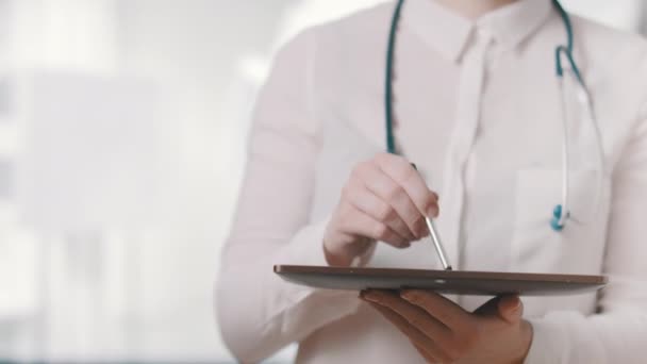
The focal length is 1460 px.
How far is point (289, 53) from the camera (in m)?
1.424
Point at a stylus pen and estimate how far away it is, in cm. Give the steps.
Position in the image: (436, 238)
Edge pixels: (411, 164), (447, 269)
Size in pixels = sqrt((447 - 411)**2 + (269 - 164)**2) = 111 px
Actual size ~ 9.0 cm
Distance = focal length * actual size / size in pixels = 1460 * 9.0 / 111 = 118.4 cm
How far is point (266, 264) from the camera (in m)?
1.322
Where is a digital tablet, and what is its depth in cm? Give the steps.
Position in the image: (441, 281)
Edge pixels: (275, 271), (603, 284)
Size in pixels = sqrt((603 - 275)**2 + (284 - 271)**2) = 328 px
Actual size ~ 23.8 cm
Distance = focal length * actual size / size in pixels = 1460 * 23.8 / 328 = 105.9 cm
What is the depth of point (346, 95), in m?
1.393
